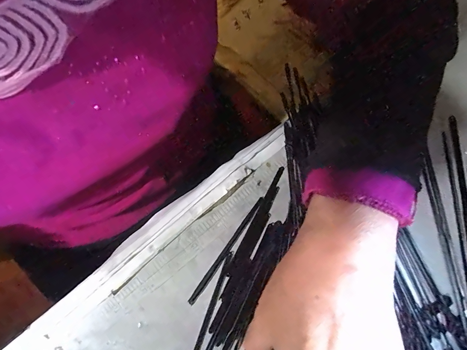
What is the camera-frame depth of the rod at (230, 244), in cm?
24.0
